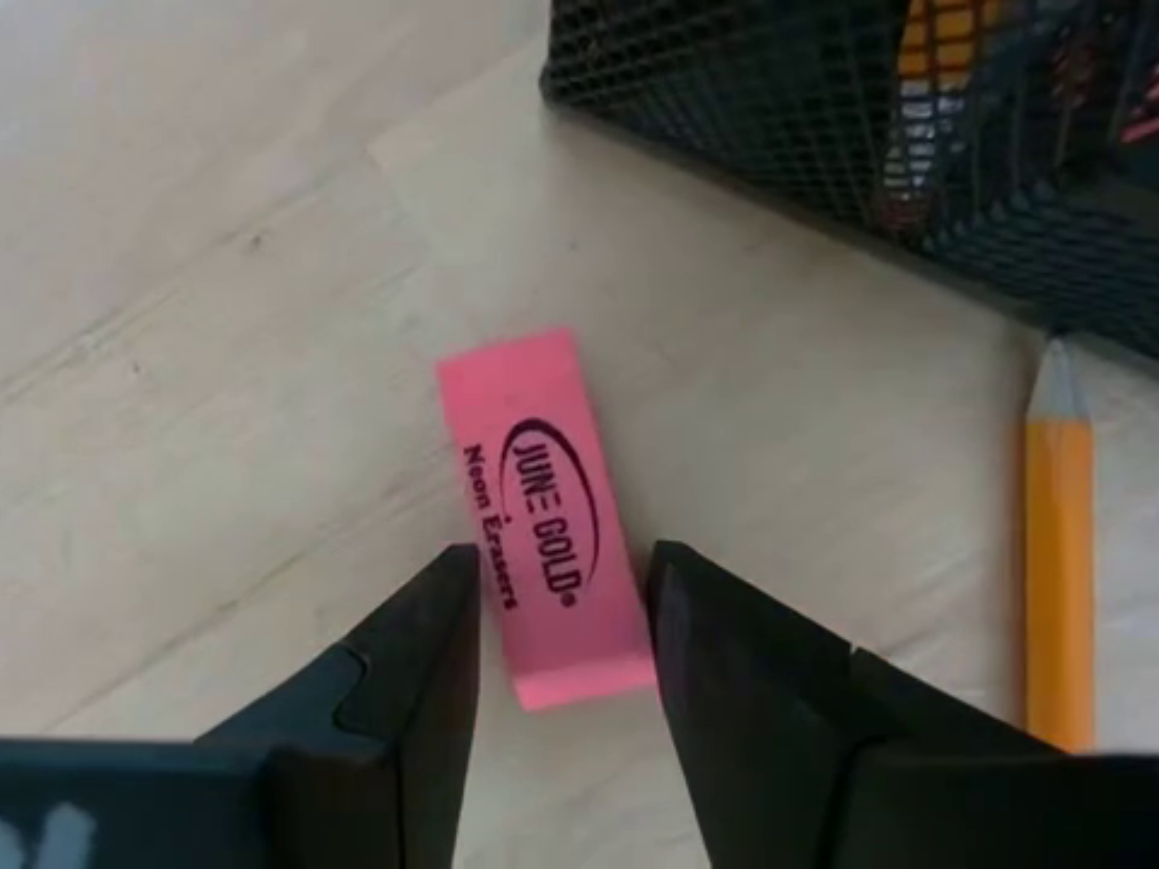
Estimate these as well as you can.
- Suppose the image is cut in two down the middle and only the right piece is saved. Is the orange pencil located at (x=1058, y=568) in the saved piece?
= yes
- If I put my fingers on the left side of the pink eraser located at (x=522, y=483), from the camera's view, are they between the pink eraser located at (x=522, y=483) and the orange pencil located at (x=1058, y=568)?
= no
